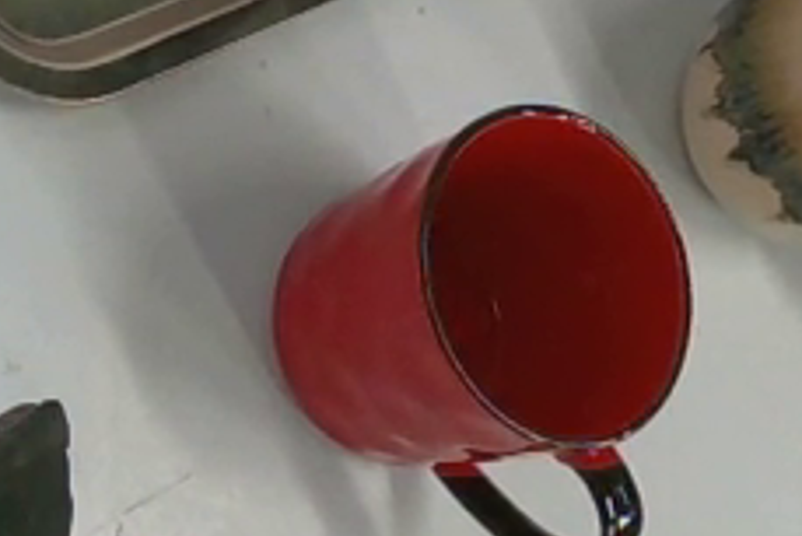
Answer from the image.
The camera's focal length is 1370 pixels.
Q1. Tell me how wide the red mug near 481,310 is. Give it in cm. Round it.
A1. ~10 centimetres.

